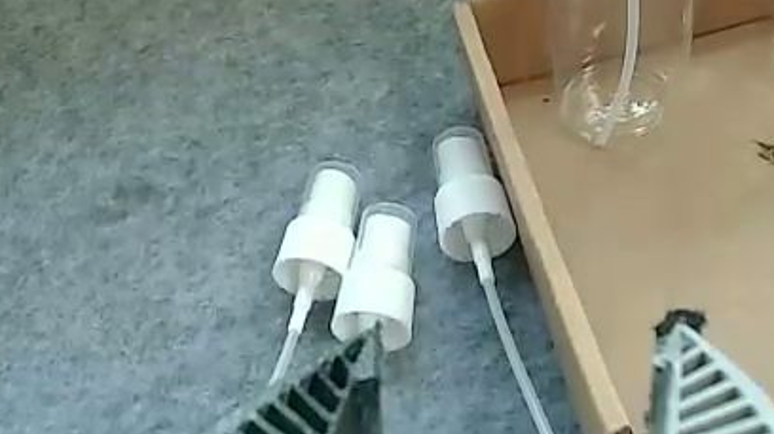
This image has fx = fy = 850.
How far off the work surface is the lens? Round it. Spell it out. twenty-two centimetres
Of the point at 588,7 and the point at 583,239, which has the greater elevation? the point at 588,7
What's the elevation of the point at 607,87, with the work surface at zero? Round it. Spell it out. three centimetres
